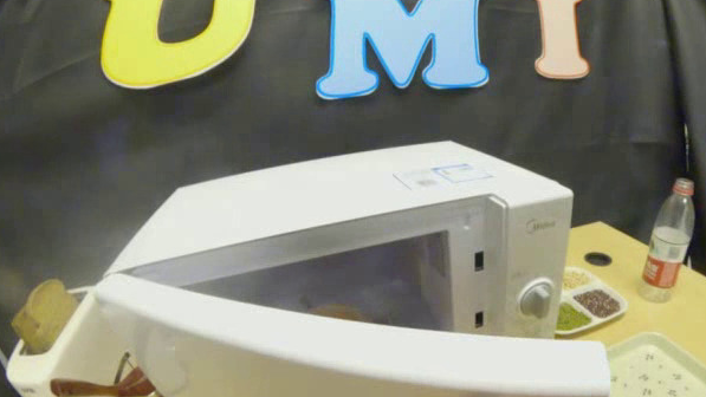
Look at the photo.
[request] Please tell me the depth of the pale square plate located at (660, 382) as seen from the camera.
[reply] 30cm
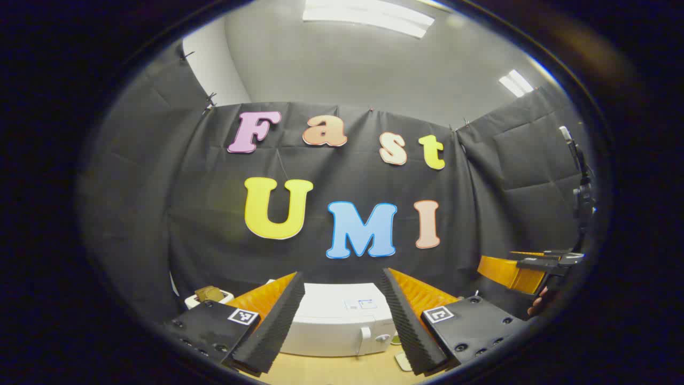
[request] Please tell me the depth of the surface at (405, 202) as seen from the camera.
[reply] 91cm
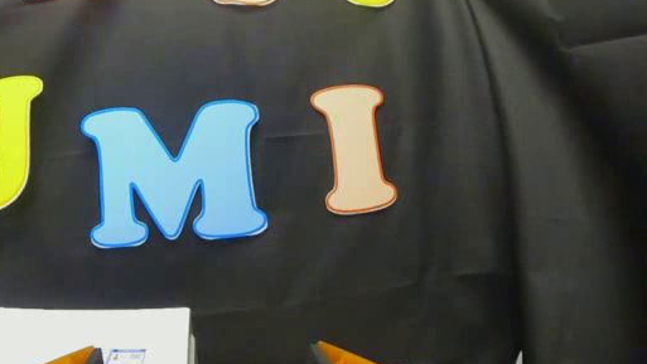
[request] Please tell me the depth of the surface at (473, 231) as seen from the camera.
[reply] 83cm
